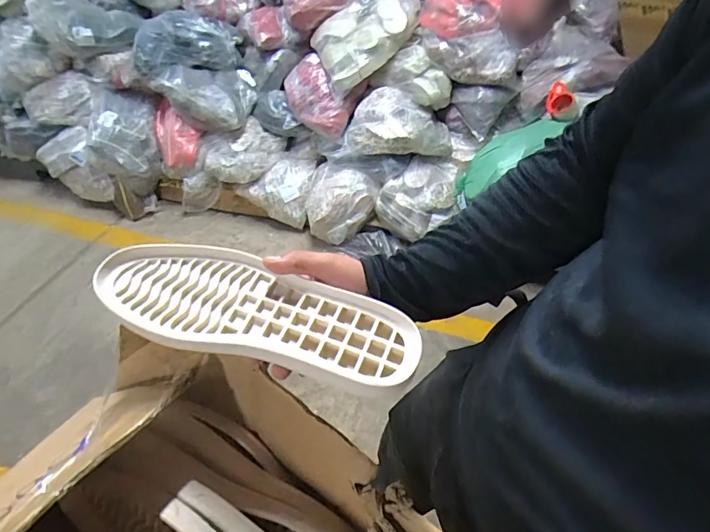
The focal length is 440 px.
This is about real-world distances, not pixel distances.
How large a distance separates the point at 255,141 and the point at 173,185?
0.38 meters

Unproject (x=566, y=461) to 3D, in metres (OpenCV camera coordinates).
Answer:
(0.122, 0.112, 0.254)

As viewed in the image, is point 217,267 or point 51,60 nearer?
point 217,267

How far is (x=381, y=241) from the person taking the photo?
1623 mm

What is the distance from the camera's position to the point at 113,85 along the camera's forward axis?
5.235 ft

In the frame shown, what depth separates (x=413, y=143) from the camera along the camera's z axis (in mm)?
1565

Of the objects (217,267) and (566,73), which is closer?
(217,267)

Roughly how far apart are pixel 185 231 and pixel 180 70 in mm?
616

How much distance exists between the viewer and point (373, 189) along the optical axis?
63.79 inches

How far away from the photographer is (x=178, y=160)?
5.593 ft

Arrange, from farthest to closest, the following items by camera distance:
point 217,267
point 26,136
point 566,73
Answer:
1. point 26,136
2. point 566,73
3. point 217,267

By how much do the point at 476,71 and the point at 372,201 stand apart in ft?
1.93

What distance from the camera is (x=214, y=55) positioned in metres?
1.56

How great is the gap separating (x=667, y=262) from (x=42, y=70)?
1997 millimetres

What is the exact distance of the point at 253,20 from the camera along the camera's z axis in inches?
63.41

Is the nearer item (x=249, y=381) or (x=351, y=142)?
(x=249, y=381)

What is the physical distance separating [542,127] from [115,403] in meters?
1.56

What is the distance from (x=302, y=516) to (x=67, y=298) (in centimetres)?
148.9

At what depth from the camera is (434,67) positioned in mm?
1585

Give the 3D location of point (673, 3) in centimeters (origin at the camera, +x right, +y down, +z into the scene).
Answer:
(150.3, -123.8, 207.8)

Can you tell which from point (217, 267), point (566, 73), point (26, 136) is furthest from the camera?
point (26, 136)

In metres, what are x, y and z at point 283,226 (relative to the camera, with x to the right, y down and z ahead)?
(-0.282, -0.157, 1.747)

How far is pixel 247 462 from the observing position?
1.513 ft
